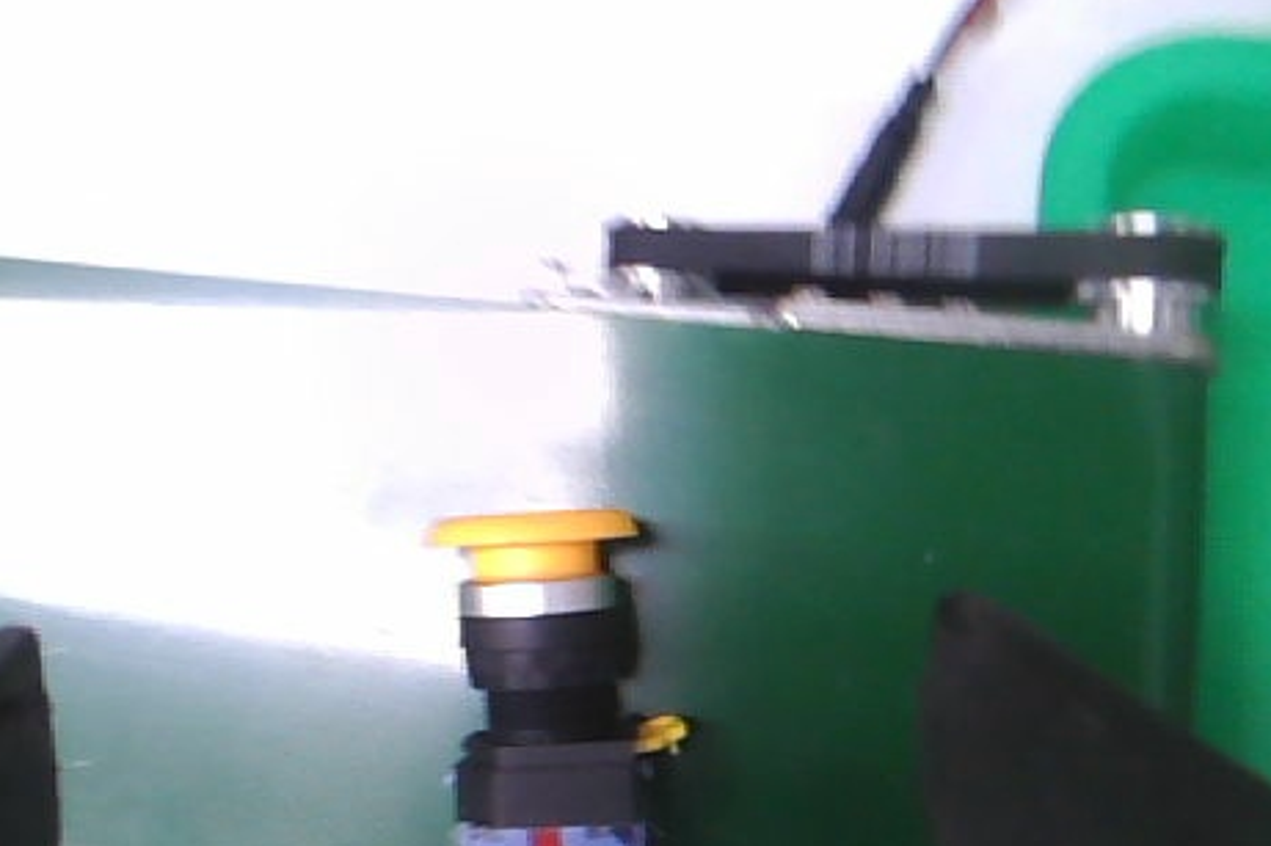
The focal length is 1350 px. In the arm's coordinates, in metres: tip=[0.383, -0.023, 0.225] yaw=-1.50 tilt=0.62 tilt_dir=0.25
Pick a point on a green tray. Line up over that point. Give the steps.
Green tray: pixel (1228, 130)
Spot straight below the gripper: (597, 703)
Error right in the picture ≈ 0.139 m
Error up in the picture ≈ 0.119 m
Picture right, in the arm's axes = (cos(yaw), sin(yaw)) = (cos(-1.50), sin(-1.50)) = (0.071, -0.997)
Picture up, in the arm's axes = (-sin(yaw), cos(yaw)) = (0.997, 0.071)
Move = error right × picture right + error up × picture up = 0.139 × (0.071, -0.997) + 0.119 × (0.997, 0.071) = (0.129, -0.130) m
New position = tip + move = (0.383, -0.023) + (0.129, -0.130) = (0.512, -0.153) m
Distance to move = √(0.129² + (-0.130)²) = 0.183 m
Lined up already (within 0.02 m)? 0.183 ≥ 0.02, so no
